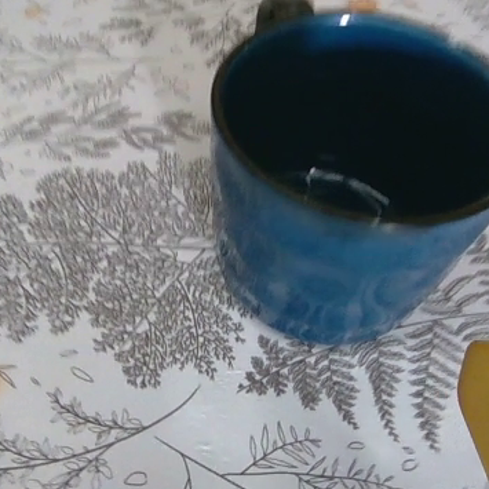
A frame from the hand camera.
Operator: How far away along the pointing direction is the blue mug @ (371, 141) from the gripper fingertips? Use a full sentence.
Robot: For the fingertips to be even with the blue mug @ (371, 141), the arm must advance 0.12 meters.
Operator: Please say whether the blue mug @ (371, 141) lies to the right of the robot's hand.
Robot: Yes.
